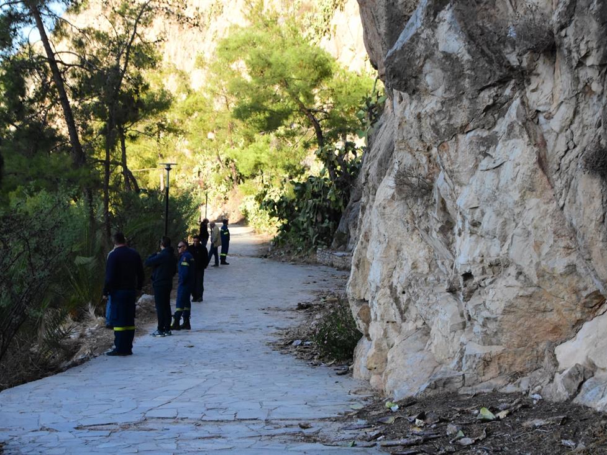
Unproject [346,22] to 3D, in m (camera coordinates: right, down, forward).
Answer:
(2.78, -13.12, 48.35)

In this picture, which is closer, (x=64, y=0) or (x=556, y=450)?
(x=556, y=450)

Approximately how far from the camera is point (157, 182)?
5840 cm

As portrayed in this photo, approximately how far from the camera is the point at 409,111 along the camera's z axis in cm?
735

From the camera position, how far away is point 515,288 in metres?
5.86

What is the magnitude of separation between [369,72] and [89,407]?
31930 millimetres

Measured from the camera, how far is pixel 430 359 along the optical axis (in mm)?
6977

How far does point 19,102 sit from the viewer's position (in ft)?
63.3

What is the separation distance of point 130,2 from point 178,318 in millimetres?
11492

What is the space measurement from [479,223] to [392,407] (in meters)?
1.66

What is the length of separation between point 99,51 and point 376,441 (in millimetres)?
17438

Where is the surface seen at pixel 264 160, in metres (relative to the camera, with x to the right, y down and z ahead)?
(-2.28, -3.91, 44.06)

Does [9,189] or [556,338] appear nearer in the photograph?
[556,338]

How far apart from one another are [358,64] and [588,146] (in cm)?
4351

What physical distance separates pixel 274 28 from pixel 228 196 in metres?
21.2

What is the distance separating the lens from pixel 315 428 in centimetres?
564

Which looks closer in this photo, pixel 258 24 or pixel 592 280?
pixel 592 280

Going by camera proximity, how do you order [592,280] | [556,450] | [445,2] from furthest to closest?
[445,2]
[592,280]
[556,450]

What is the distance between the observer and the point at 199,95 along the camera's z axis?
57.5m

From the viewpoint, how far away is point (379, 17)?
851cm

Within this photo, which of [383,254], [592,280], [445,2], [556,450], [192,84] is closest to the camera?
[556,450]

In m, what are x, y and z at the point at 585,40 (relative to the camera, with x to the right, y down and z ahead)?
(1.84, -1.22, 4.93)

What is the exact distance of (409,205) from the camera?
7.97 meters
